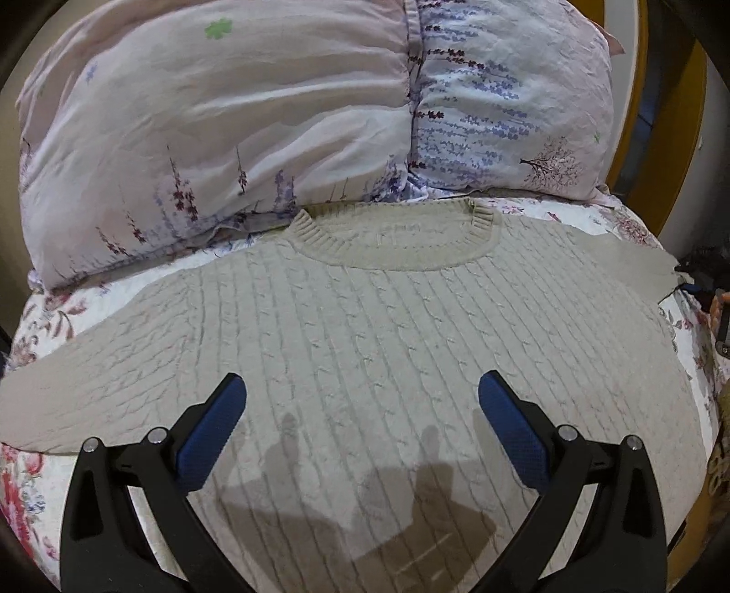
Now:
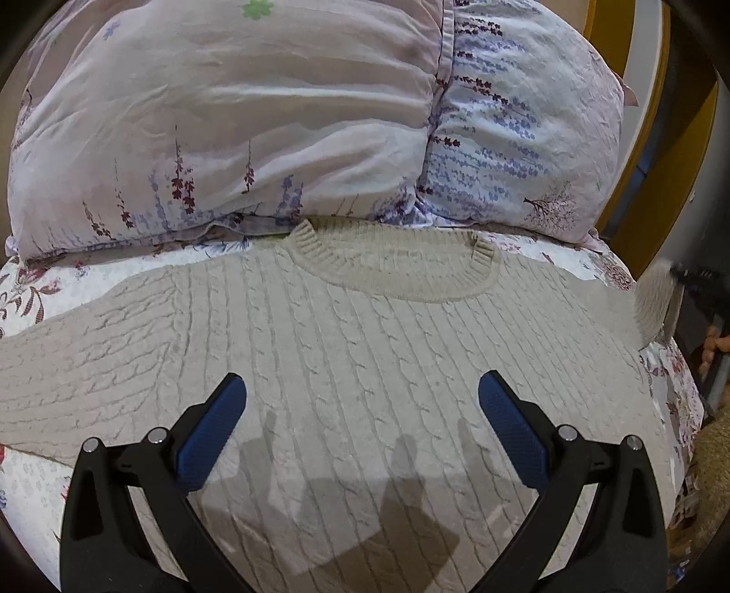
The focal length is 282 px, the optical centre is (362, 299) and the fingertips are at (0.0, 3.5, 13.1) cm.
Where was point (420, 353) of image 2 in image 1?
[419, 319]
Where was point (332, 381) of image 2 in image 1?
[332, 352]
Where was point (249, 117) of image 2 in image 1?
[233, 125]
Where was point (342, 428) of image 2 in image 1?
[343, 395]
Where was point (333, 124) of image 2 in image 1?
[313, 117]
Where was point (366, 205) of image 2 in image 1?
[357, 187]
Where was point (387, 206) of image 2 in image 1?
[379, 185]
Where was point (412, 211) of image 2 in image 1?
[406, 186]
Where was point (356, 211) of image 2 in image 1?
[349, 195]
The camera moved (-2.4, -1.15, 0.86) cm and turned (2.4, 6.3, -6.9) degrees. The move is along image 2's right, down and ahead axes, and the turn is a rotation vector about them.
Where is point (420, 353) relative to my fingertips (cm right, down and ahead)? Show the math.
Match in image 1: (419, 319)
Lens distortion: small
Corrected for the turn = (419, 319) rotated by (-2.4, -6.3, 6.9) degrees = (384, 335)
Parallax in x = 384 − 420 = -36 px
Pixels from centre = 384 − 362 = 22 px
Depth = (focal length × move right − pixels from centre × move ahead) ÷ parallax = (282 × (-2.4) − 22 × 0.86) ÷ (-36) = (-676.8 − 18.92) ÷ (-36) = -695.72 ÷ (-36) = 19.3 cm
Right of the camera ≈ 4.1 cm
Down from the camera ≈ 3.8 cm
Offset = (right, down, depth) − fingertips = (4.1, 3.8, 19.3) − (0.0, 3.5, 13.1) = (4.1, 0.3, 6.2) cm
If I closed now, would that point be between the fingertips? no
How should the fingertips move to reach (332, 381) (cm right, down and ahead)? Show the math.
Match in image 1: (332, 352)
Lens distortion: small
Corrected for the turn = (332, 352) rotated by (-2.4, -6.3, 6.9) degrees = (293, 359)
Parallax in x = 293 − 332 = -39 px
Pixels from centre = 293 − 362 = -69 px
Depth = (focal length × move right − pixels from centre × move ahead) ÷ parallax = (282 × (-2.4) − (-69) × 0.86) ÷ (-39) = (-676.8 − (-59.34)) ÷ (-39) = -617.46 ÷ (-39) = 15.8 cm
Right of the camera ≈ -1.8 cm
Down from the camera ≈ 4.8 cm
Offset = (right, down, depth) − fingertips = (-1.8, 4.8, 15.8) − (0.0, 3.5, 13.1) = (-1.8, 1.3, 2.7) cm
If I closed now, would that point be between the fingertips? no
